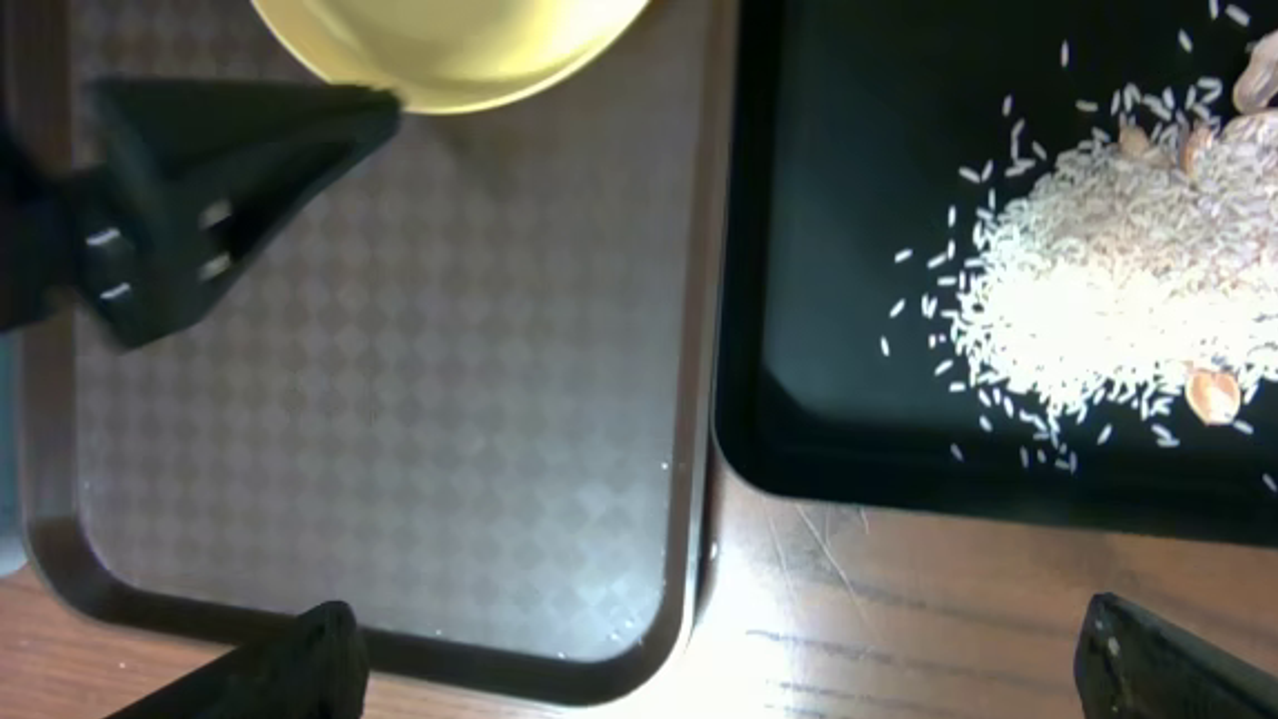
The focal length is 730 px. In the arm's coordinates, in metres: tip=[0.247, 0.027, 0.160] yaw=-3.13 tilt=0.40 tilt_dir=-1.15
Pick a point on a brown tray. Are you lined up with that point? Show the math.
Brown tray: at (381, 448)
Where the gripper would land: (781, 475)
Offset right in the picture: about -0.164 m
Offset up in the picture: about 0.002 m
Picture right, in the arm's axes = (cos(yaw), sin(yaw)) = (cos(-3.13), sin(-3.13)) = (-1.000, -0.012)
Picture up, in the arm's axes = (-sin(yaw), cos(yaw)) = (0.012, -1.000)
Move = offset right * picture right + offset up * picture up = -0.164 * (-1.000, -0.012) + 0.002 * (0.012, -1.000) = (0.164, 0.000) m
Target = tip + move = (0.247, 0.027) + (0.164, 0.000) = (0.411, 0.027) m
Distance to move = sqrt(0.164^2 + 0.000^2) = 0.164 m
Lined up (within 0.02 m)? 0.164 >= 0.02, so no
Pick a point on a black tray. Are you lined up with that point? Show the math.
Black tray: at (824, 424)
Where the gripper would land: (781, 475)
Offset right in the picture: about 0.013 m
Offset up in the picture: about 0.016 m
Picture right, in the arm's axes = (cos(yaw), sin(yaw)) = (cos(-3.13), sin(-3.13)) = (-1.000, -0.012)
Picture up, in the arm's axes = (-sin(yaw), cos(yaw)) = (0.012, -1.000)
Move = offset right * picture right + offset up * picture up = 0.013 * (-1.000, -0.012) + 0.016 * (0.012, -1.000) = (-0.013, -0.016) m
Target = tip + move = (0.247, 0.027) + (-0.013, -0.016) = (0.234, 0.011) m
Distance to move = sqrt((-0.013)^2 + (-0.016)^2) = 0.021 m
Lined up (within 0.02 m)? 0.021 >= 0.02, so no
